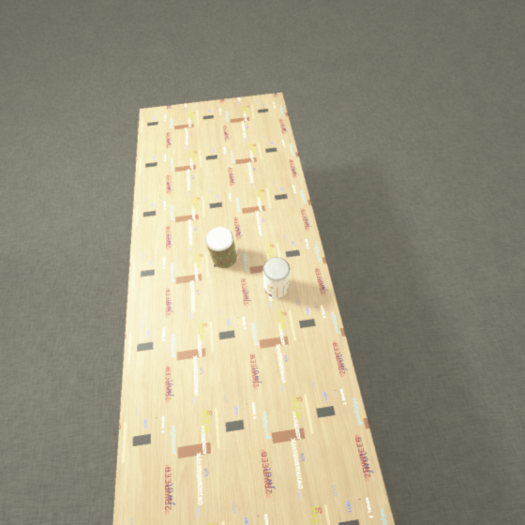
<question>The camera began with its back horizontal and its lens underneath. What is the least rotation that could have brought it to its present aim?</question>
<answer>about 27°</answer>
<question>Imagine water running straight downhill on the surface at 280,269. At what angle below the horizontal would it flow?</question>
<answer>about 0°</answer>
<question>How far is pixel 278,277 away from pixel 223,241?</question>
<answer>about 18.0 centimetres</answer>
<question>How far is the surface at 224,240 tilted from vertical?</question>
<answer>about 89°</answer>
